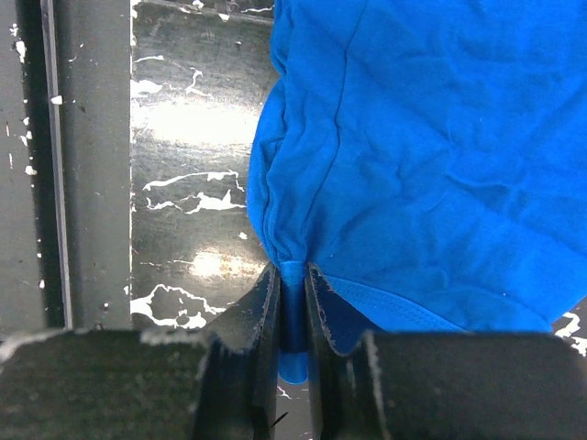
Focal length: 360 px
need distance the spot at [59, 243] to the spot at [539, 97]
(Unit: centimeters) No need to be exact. 23cm
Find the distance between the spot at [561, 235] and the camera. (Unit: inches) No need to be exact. 6in
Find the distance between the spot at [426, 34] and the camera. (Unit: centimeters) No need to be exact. 13cm
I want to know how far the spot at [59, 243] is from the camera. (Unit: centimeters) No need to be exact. 18cm
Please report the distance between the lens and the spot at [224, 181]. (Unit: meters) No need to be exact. 0.16m
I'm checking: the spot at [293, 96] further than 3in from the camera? yes
